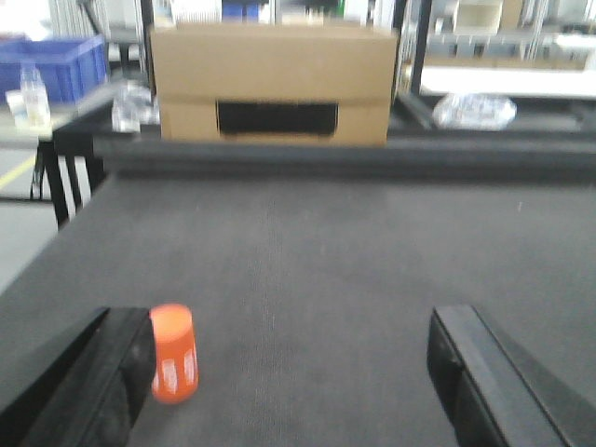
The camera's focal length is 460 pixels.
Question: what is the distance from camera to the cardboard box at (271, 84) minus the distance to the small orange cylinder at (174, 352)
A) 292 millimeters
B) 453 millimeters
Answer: B) 453 millimeters

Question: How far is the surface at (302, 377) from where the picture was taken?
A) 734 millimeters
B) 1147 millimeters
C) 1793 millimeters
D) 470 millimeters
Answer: D) 470 millimeters

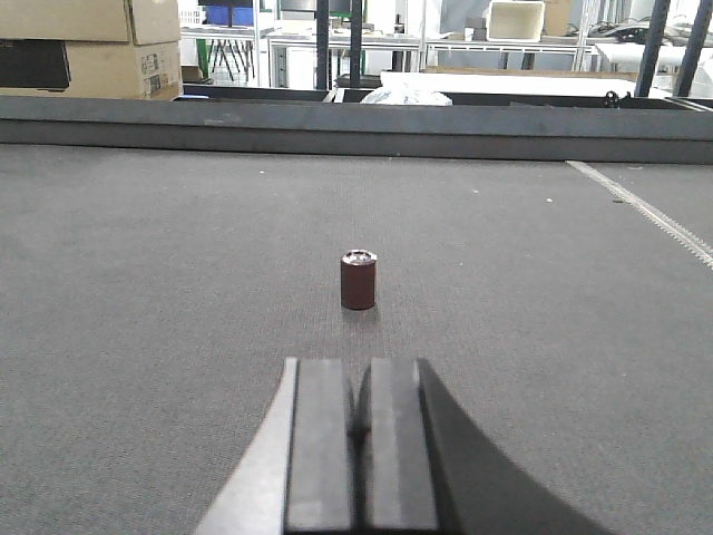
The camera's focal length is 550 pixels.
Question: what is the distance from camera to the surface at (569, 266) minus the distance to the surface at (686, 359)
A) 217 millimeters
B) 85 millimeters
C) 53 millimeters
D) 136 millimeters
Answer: D) 136 millimeters

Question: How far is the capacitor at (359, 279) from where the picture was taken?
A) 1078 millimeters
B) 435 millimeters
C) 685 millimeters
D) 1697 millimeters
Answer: B) 435 millimeters

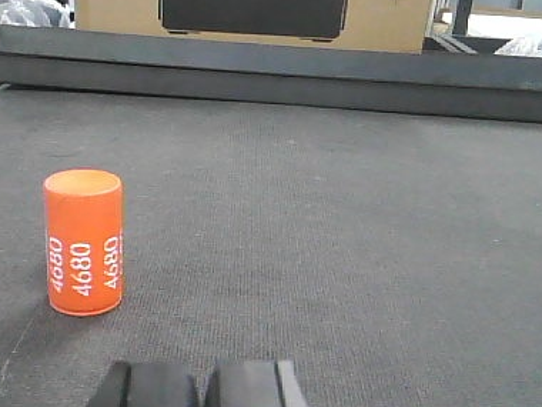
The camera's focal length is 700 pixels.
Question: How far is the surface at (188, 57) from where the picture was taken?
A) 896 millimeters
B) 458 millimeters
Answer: A) 896 millimeters

